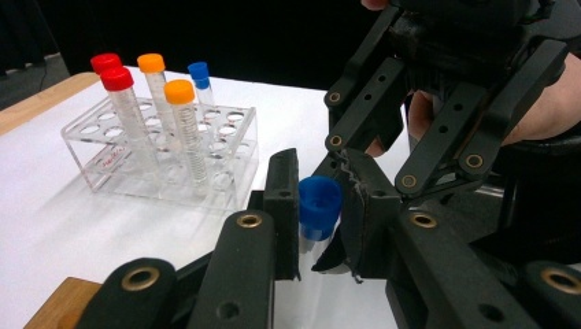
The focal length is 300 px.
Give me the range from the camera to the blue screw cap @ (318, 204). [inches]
3.7 inches
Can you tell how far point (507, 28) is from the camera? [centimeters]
10.8 centimeters
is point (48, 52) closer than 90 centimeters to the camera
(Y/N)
N
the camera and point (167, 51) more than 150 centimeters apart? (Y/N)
N
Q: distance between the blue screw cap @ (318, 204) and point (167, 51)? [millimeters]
1184 millimeters
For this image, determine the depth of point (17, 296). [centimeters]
21.7 centimeters
